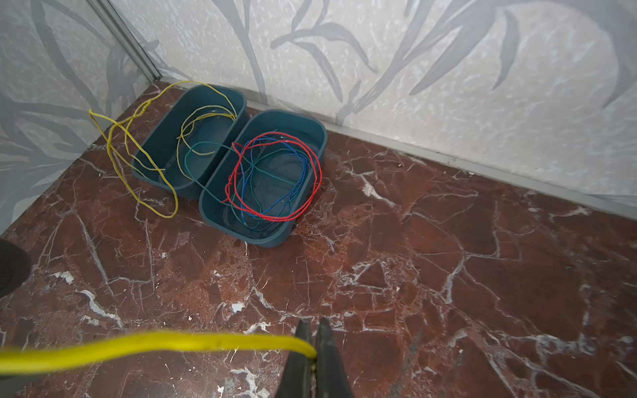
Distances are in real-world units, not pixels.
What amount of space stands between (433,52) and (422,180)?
19.4 centimetres

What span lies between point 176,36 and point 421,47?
0.544 meters

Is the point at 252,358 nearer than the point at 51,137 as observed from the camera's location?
Yes

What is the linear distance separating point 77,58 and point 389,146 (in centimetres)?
75.8

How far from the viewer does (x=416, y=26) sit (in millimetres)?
315

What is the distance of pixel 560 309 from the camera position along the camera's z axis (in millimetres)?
311

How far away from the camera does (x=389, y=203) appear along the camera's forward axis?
0.405 m

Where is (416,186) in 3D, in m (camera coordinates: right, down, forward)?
(0.195, -0.024, 0.413)

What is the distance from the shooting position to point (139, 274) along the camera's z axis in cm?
40.1

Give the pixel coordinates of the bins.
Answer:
[248,237]

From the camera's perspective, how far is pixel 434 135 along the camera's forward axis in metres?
0.438

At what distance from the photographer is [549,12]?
251 millimetres

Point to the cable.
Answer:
[172, 343]

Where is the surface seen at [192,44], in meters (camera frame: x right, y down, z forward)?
(-0.278, -0.347, 0.530)

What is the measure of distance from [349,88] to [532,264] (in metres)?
0.407

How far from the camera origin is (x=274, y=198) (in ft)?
1.412

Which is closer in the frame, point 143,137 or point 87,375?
point 87,375

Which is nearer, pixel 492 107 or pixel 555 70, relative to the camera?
pixel 555 70

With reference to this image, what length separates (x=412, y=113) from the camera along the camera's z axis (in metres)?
0.422
